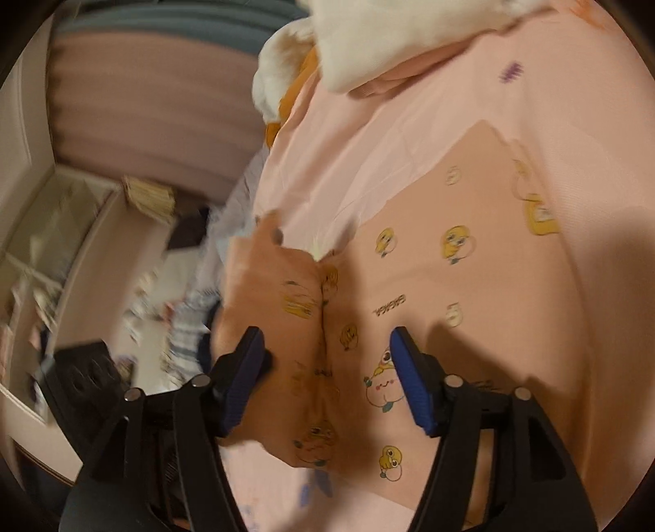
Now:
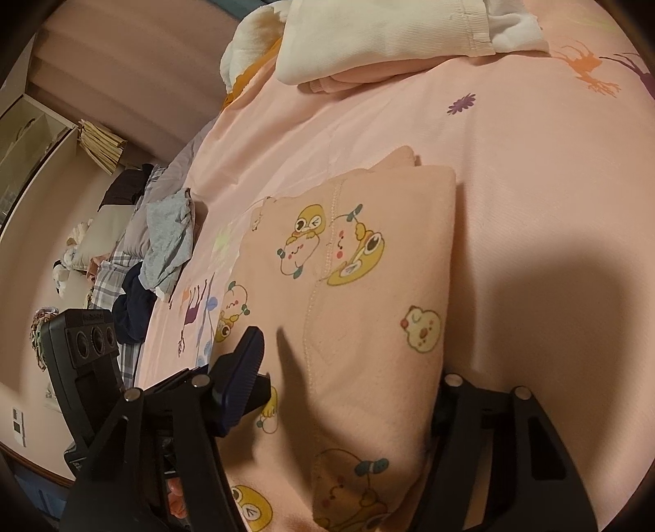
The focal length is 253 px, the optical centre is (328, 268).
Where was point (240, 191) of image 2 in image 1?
[316, 206]
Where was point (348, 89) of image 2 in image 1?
[396, 85]
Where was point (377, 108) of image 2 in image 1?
[437, 95]
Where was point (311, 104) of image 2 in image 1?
[366, 107]
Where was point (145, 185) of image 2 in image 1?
[205, 227]
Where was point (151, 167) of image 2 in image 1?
[207, 209]
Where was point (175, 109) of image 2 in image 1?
[217, 151]
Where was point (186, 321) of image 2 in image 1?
hidden
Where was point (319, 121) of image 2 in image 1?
[381, 121]
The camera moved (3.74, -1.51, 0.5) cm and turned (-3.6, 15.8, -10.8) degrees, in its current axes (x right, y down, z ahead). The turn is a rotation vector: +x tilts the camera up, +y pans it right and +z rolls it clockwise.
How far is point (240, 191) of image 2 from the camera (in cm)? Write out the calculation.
In image 1: (316, 206)
Lens distortion: too large to triangulate
Depth ≈ 39.2 cm
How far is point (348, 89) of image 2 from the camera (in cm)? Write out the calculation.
In image 1: (396, 85)
Lens distortion: too large to triangulate
Depth ≈ 25.5 cm
